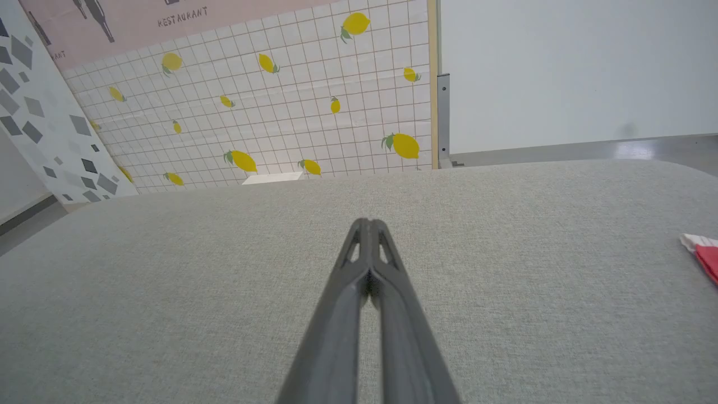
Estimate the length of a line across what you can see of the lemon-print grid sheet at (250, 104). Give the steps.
Real span ≈ 48.5 cm
Endpoints: (243, 22), (256, 173)
Span in pixels = √((256 − 243)² + (173 − 22)²) = 152 px
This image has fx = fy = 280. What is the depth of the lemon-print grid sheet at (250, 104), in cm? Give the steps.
Distance = focal length × real span / span in pixels = 280 × 48.5 / 152 = 89.3 cm
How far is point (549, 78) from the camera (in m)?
0.88
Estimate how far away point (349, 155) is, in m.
0.94
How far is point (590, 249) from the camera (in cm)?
22.6
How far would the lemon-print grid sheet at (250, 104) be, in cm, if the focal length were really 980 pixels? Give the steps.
Distance = focal length × real span / span in pixels = 980 × 48.5 / 152 = 312.7 cm
